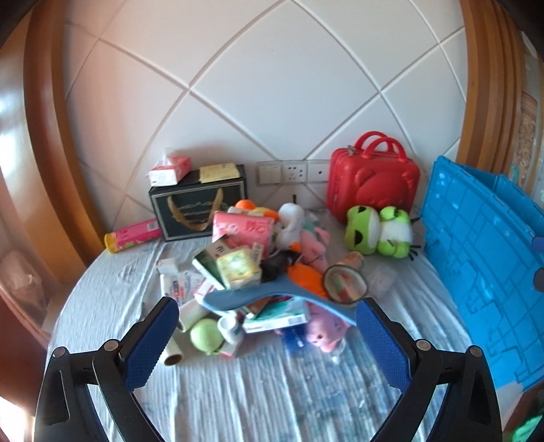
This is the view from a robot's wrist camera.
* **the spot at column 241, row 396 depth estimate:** 11.3 in
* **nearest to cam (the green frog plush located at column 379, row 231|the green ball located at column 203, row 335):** the green ball
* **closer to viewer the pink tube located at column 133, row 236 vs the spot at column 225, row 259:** the spot at column 225, row 259
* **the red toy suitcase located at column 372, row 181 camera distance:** 22.5 in
